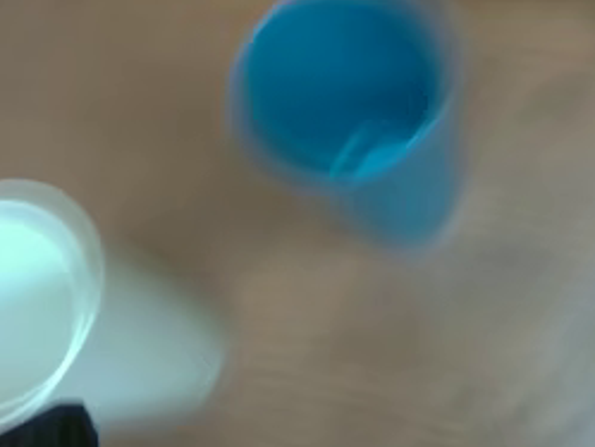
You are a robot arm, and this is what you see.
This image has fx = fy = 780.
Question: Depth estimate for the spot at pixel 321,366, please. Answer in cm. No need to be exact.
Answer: Looks like 47 centimeters.

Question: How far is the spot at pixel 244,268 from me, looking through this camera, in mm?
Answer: Maybe 497 millimeters.

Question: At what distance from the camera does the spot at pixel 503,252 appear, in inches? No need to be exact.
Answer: Looks like 18 inches.

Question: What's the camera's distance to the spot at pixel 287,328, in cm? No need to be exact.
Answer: 48 centimeters from the camera.

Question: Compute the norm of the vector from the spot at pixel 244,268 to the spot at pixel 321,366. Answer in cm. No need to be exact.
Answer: It comes to 8 centimeters.

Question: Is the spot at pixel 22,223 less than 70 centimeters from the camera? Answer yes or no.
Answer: yes

